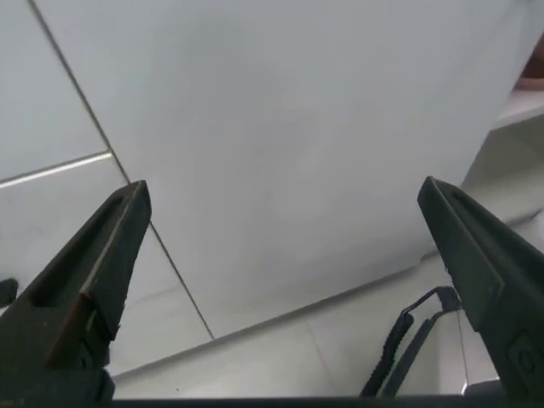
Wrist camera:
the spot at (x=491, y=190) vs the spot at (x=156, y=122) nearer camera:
the spot at (x=156, y=122)
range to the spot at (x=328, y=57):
27.5 cm
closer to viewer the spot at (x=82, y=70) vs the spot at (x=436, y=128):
the spot at (x=82, y=70)
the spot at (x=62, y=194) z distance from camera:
27.7 cm
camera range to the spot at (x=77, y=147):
25.2 cm
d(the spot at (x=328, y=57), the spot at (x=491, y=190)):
63.7 cm
